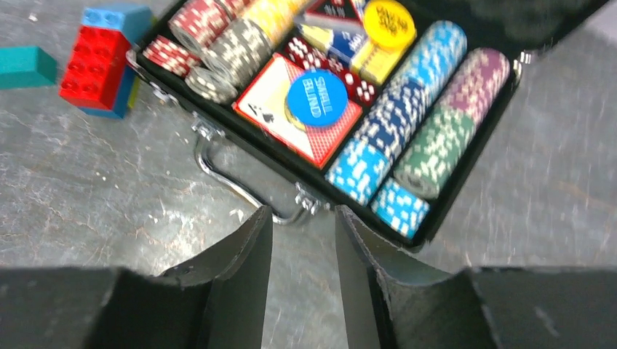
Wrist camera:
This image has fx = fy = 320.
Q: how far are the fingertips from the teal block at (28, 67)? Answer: I estimate 11.4 inches.
